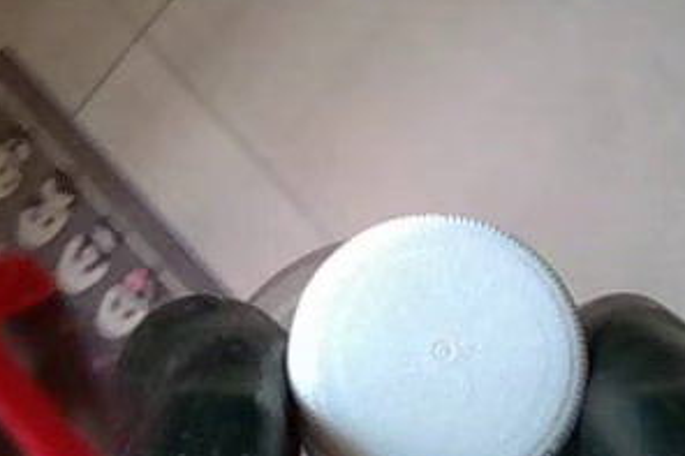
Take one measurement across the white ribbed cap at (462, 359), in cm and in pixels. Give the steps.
Real size ≈ 2.6 cm
Edge pixels: (296, 401), (579, 330)
Size in the image = sqrt((579 - 296)^2 + (401 - 330)^2) = 292 px
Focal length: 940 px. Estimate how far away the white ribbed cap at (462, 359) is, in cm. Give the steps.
Depth = focal length * real size / size in the image = 940 * 2.6 / 292 = 8.4 cm
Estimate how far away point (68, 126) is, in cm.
77.7
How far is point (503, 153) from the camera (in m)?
0.670
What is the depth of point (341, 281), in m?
0.088
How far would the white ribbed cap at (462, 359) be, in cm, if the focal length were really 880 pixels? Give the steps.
Depth = focal length * real size / size in the image = 880 * 2.6 / 292 = 7.8 cm
